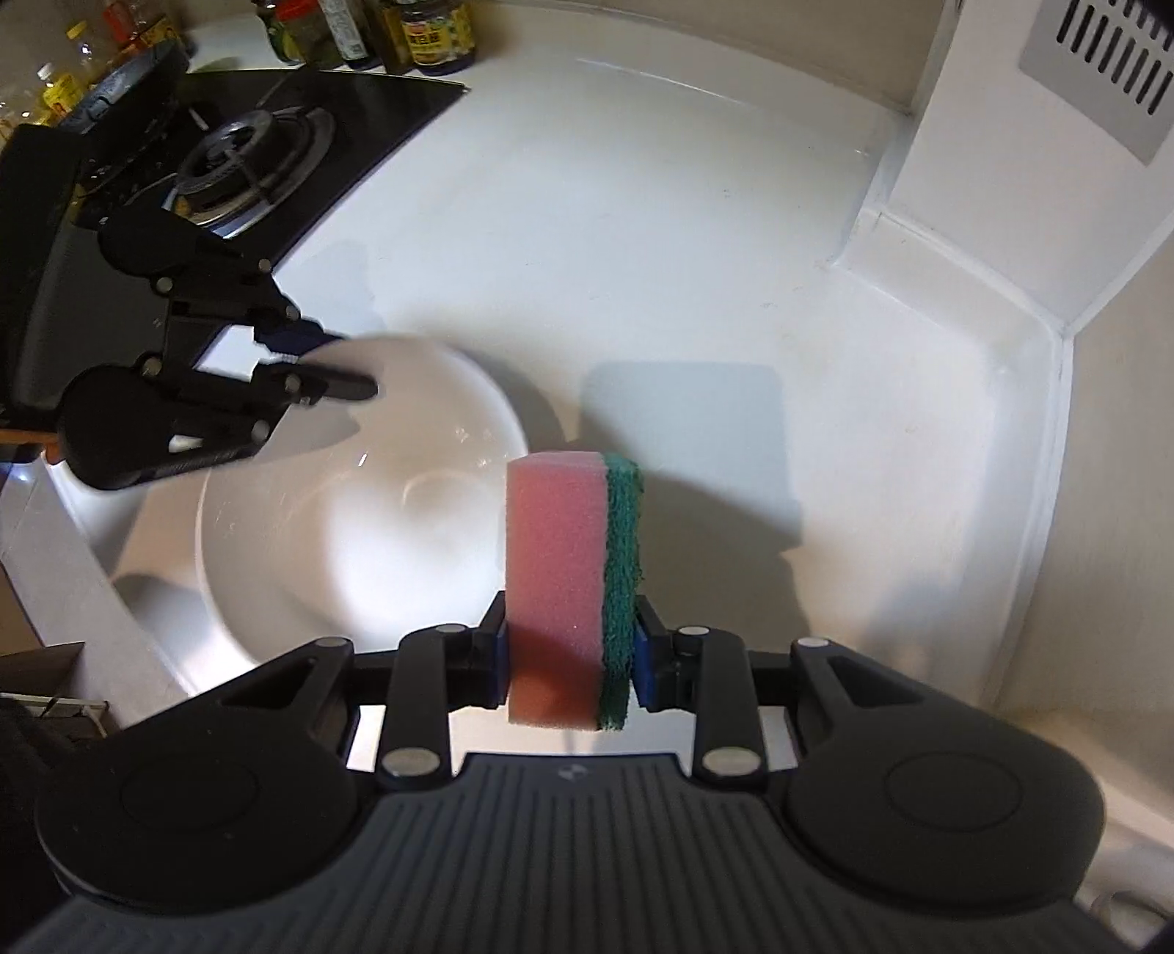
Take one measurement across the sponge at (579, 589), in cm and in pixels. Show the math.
True size ~ 2.8 cm
Opposite edges: (506, 588), (635, 591)
Apparent size = sqrt((635 - 506)**2 + (591 - 588)**2) = 129 px
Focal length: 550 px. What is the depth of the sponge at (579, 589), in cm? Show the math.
Depth = focal length * true size / apparent size = 550 * 2.8 / 129 = 11.9 cm
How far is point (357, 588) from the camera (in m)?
0.249
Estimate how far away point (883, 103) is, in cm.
28.8
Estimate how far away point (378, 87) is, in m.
0.415
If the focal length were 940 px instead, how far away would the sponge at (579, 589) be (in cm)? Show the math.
Depth = focal length * true size / apparent size = 940 * 2.8 / 129 = 20.4 cm
